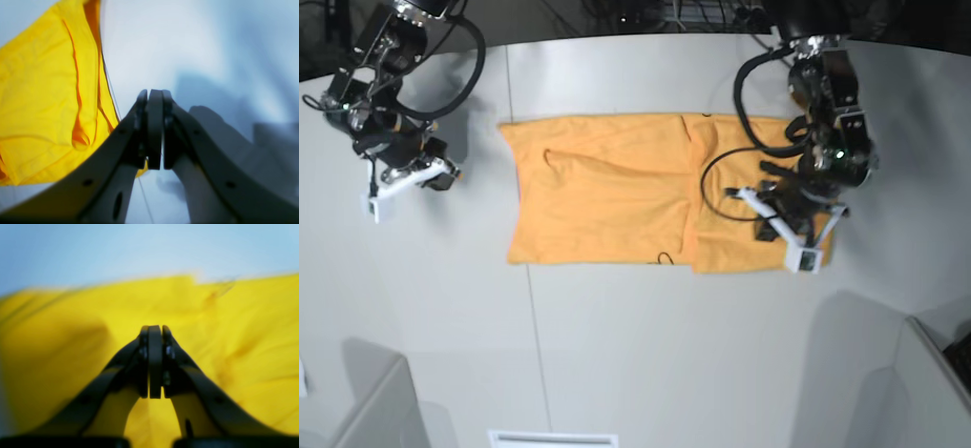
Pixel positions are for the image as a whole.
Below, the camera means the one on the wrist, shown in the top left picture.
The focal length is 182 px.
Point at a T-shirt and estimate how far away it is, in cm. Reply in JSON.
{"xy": [28, 109], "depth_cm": 25.1}
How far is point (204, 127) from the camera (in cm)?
16.8
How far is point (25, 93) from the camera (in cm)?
25.1
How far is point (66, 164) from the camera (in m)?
0.239
